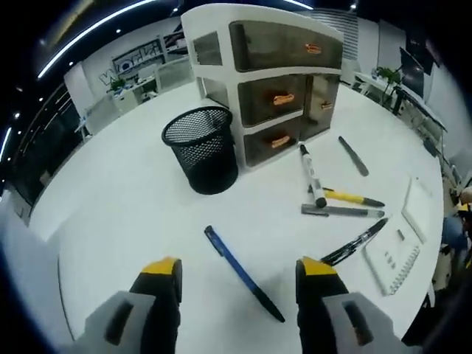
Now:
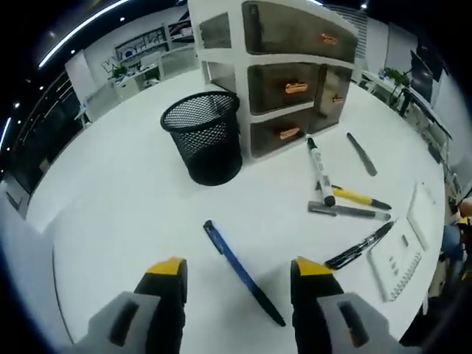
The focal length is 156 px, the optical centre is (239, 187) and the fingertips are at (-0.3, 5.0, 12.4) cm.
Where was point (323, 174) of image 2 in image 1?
[314, 178]
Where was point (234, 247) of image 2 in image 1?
[234, 250]
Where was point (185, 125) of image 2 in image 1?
[184, 139]
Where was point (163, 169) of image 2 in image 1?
[164, 181]
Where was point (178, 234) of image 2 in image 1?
[179, 240]
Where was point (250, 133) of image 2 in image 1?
[244, 144]
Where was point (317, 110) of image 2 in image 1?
[307, 117]
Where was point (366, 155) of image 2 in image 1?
[357, 156]
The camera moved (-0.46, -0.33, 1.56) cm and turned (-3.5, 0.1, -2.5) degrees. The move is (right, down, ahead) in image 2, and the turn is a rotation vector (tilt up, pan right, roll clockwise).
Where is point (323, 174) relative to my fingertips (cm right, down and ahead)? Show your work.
In image 1: (314, 178)
Lens distortion: too large to triangulate
Depth by eye ≈ 17.9 cm
Right of the camera ≈ 10.8 cm
Down from the camera ≈ -1.6 cm
Offset = (right, down, depth) − fingertips = (10.8, -1.6, 17.9) − (-0.3, 5.0, 12.4) = (11.1, -6.6, 5.5) cm
If I closed now, would that point be between the fingertips? no
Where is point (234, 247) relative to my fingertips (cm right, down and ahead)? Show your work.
In image 1: (234, 250)
Lens distortion: small
Corrected for the turn = (234, 250) rotated by (3.5, -0.1, 2.5) degrees = (231, 239)
Shift in y = 239 − 247 = -8 px, too small to triangulate
Depth by eye ≈ 15.9 cm
Right of the camera ≈ -0.5 cm
Down from the camera ≈ 6.5 cm
Offset = (right, down, depth) − fingertips = (-0.5, 6.5, 15.9) − (-0.3, 5.0, 12.4) = (-0.2, 1.5, 3.5) cm
If I closed now, would that point be between the fingertips? no
